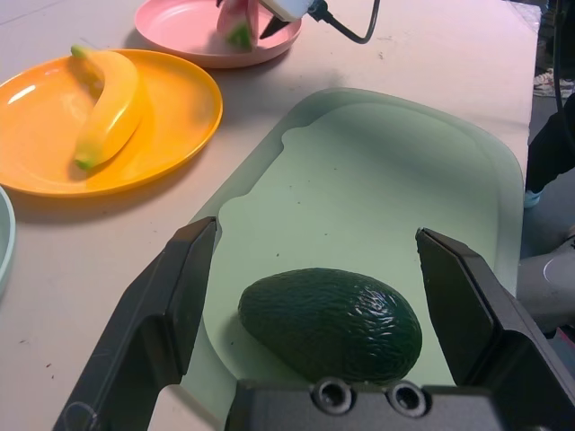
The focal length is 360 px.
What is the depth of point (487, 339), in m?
0.081
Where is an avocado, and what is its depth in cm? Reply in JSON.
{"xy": [332, 322], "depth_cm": 15.6}
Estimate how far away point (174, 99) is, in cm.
34.7
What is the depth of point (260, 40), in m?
0.423
